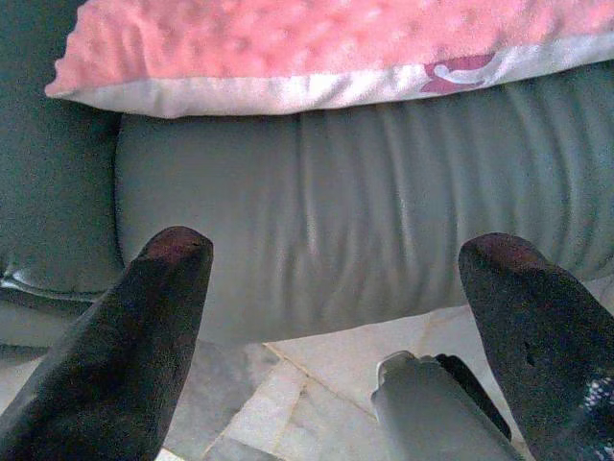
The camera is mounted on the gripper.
In this image, the depth of the spot at <16, 266> is roughly 24.5 cm.
From where the picture was taken, the spot at <365, 435> is about 65.5 cm away.
The spot at <117, 36> has a depth from the camera of 22.7 cm.
In camera coordinates, the spot at <78, 188> has a depth of 27.9 cm.
The segment joining the spot at <78, 188> and the spot at <16, 266> has a length of 6.5 cm.
The range from the camera to the spot at <578, 286> is 6.9 cm.
